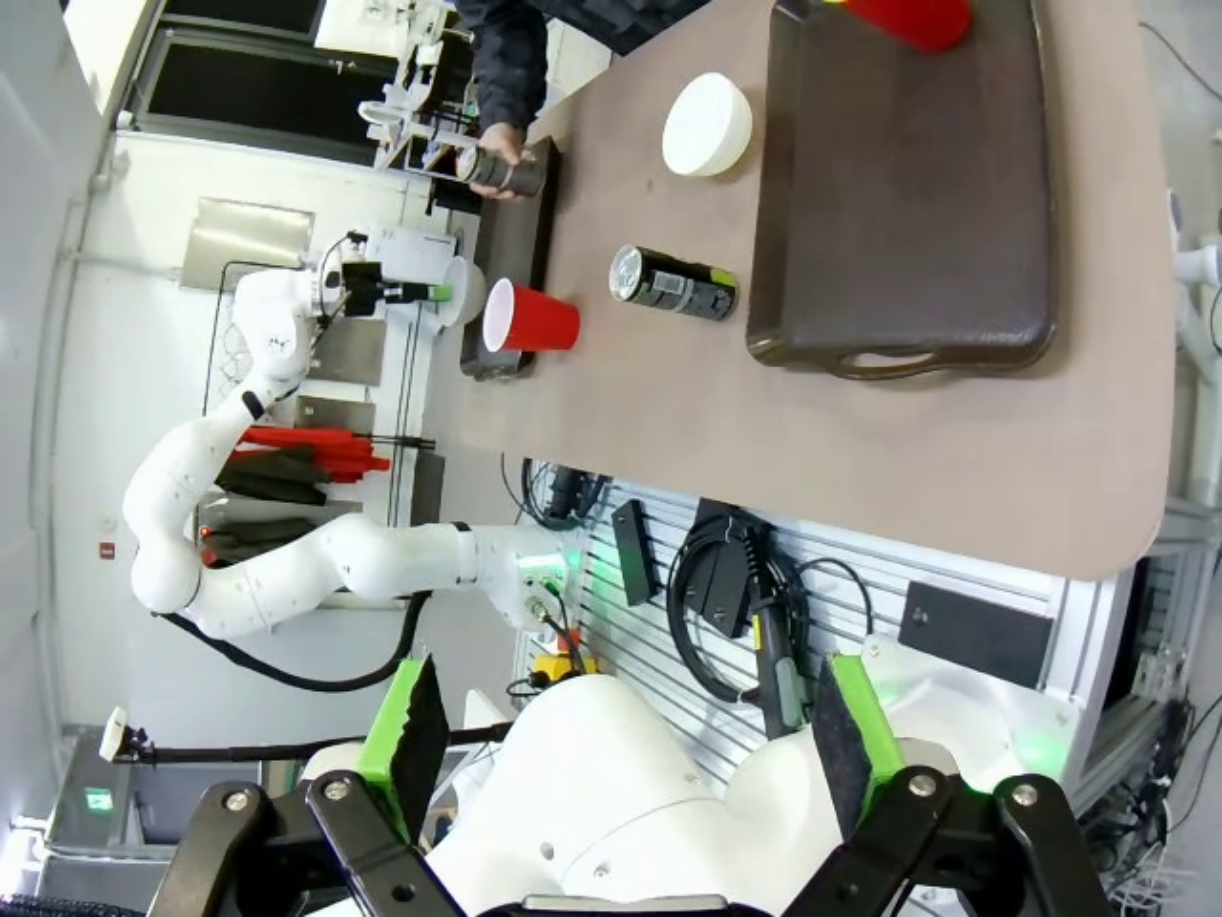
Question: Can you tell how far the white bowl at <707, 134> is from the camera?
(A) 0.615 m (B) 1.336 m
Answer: A

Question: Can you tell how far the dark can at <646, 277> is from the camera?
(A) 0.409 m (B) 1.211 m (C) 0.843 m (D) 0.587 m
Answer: D

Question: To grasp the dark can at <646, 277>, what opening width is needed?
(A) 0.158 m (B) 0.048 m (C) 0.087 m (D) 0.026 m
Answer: B

